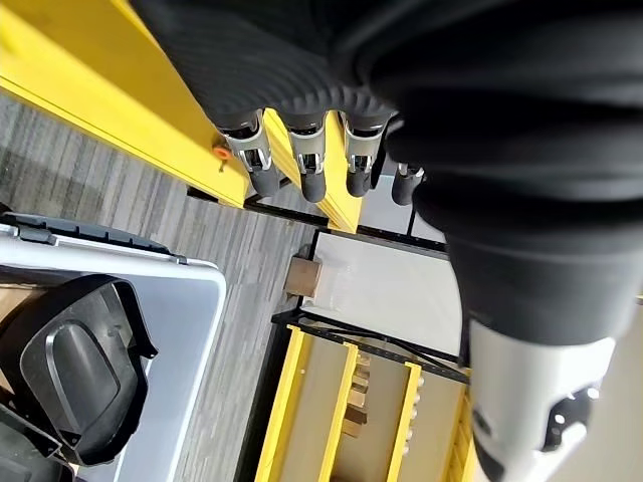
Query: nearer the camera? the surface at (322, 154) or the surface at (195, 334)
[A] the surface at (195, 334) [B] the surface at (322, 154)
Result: B
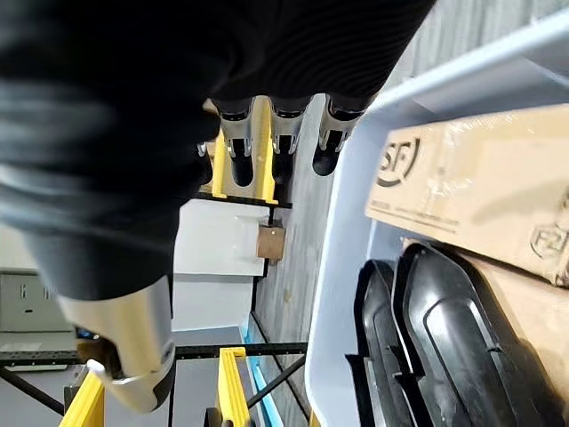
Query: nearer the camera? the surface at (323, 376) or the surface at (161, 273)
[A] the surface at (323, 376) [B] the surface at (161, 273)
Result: B
